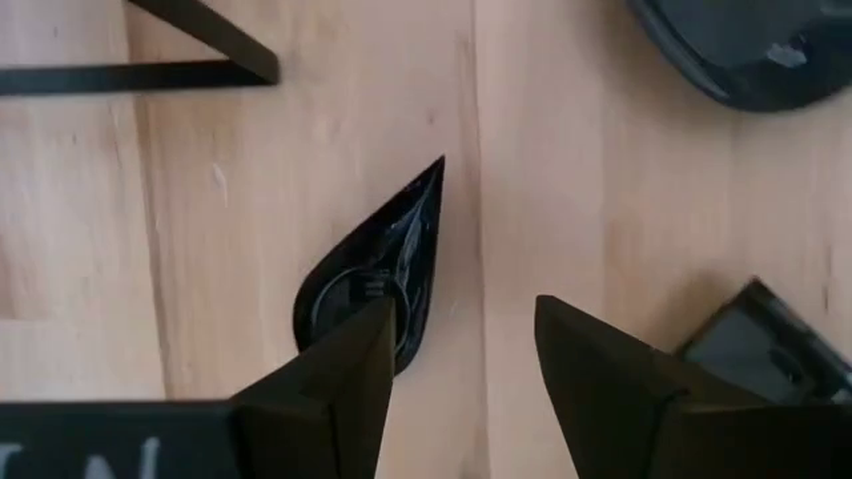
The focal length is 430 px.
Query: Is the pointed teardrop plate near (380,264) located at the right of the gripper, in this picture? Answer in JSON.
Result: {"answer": false}
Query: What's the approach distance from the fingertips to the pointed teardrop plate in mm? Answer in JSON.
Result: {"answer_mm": 47}
